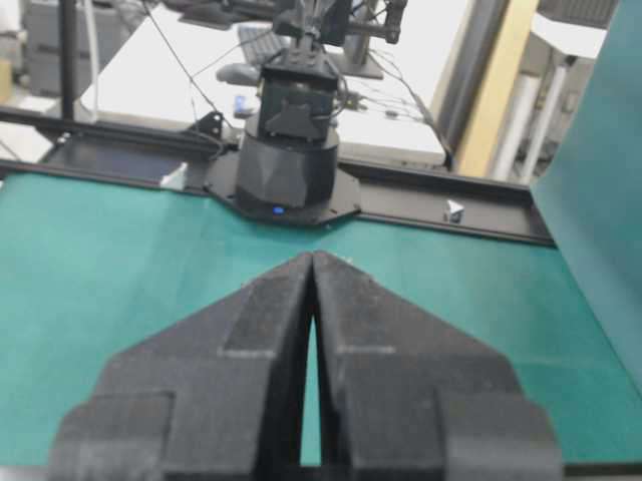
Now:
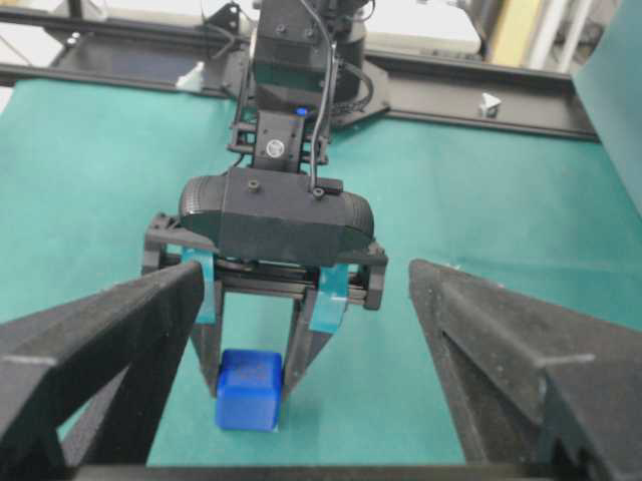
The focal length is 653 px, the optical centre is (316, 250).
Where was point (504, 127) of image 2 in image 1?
[467, 231]
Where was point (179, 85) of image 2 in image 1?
[162, 183]
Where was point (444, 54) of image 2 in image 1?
[413, 164]
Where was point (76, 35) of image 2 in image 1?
[66, 135]
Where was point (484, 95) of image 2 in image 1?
[448, 202]
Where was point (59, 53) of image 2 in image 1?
[49, 151]
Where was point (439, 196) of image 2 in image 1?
[406, 293]
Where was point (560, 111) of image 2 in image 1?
[519, 218]
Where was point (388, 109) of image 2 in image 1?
[359, 211]
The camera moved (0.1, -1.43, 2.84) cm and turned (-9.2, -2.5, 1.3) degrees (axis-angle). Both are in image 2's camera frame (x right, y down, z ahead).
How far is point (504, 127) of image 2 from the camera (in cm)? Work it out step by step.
In image 1: (467, 231)
Lens distortion: small
With the camera's turn undone = (467, 231) rotated by (9.2, 2.5, -1.3) degrees = (499, 120)
Parallax in y = 120 - 127 = -7 px, too small to triangulate
Depth ≈ 77.3 cm
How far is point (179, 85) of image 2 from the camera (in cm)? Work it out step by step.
In image 1: (162, 183)
Lens distortion: small
With the camera's turn undone = (162, 183) rotated by (9.2, 2.5, -1.3) degrees = (185, 79)
Parallax in x = 185 - 179 = 6 px, too small to triangulate
Depth ≈ 74.1 cm
